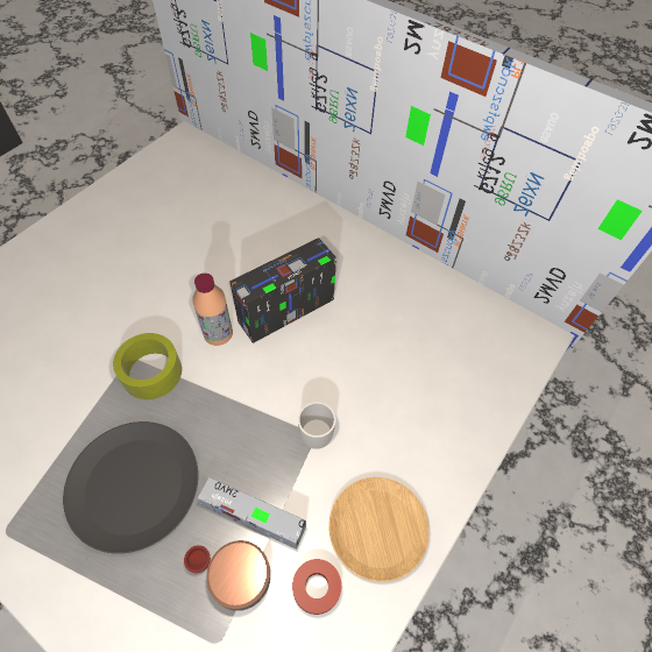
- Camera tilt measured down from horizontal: 57°
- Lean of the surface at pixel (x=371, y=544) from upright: 90°
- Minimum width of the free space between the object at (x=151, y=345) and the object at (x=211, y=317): 56 mm
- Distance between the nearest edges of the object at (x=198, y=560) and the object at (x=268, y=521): 50 mm
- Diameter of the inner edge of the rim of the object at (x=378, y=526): 142 mm
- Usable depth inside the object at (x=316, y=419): 56 mm
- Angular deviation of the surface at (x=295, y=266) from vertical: 90°
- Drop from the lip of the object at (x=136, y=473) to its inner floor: 12 mm
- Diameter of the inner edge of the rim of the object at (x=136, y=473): 193 mm
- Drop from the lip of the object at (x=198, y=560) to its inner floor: 11 mm
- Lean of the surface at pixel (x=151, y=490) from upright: 90°
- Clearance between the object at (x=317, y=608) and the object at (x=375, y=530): 13 mm
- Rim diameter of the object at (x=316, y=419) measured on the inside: 52 mm
